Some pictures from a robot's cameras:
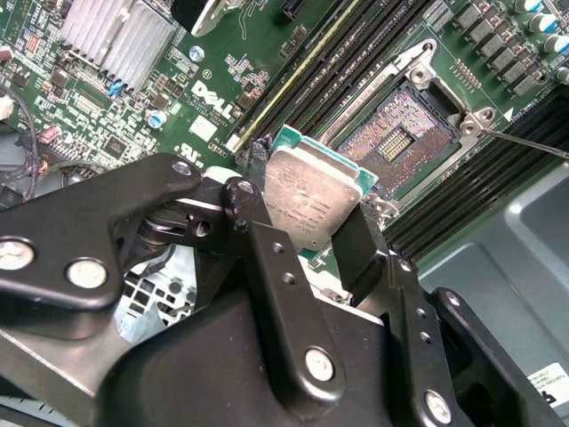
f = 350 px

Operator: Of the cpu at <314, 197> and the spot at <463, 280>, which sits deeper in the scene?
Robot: The spot at <463, 280>.
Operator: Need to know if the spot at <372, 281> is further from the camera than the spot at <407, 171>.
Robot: No.
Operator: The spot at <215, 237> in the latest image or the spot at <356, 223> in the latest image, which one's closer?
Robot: The spot at <215, 237> in the latest image.
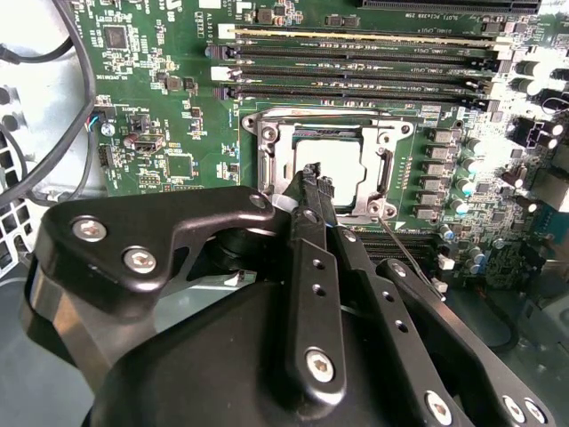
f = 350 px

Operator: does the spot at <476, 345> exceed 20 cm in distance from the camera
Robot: No.
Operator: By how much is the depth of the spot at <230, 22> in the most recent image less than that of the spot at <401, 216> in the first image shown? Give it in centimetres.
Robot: 5 cm.
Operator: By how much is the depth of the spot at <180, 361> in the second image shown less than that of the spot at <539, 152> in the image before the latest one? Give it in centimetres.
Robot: 16 cm.
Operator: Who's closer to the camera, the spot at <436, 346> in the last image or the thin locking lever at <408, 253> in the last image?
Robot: The spot at <436, 346> in the last image.
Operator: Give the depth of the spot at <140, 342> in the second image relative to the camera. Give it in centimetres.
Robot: 7 cm.
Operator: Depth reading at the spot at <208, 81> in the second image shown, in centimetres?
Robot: 20 cm.
